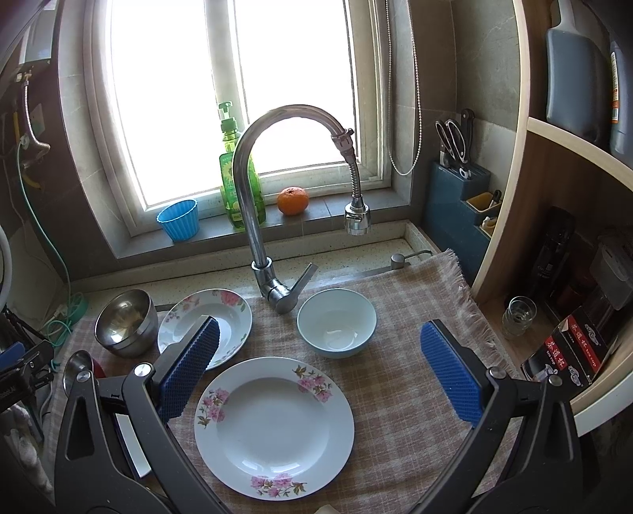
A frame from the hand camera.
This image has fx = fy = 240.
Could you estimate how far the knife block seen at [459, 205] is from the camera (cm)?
About 42.5cm from the camera.
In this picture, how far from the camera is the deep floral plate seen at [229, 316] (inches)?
Roughly 15.9in from the viewpoint.
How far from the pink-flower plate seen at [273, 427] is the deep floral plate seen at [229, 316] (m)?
My estimate is 0.214m.
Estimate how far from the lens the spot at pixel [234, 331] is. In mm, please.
It's about 380mm away.
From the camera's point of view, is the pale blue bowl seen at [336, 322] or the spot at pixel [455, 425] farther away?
The pale blue bowl seen at [336, 322] lies farther out.
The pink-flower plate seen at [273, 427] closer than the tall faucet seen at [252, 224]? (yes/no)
Yes.
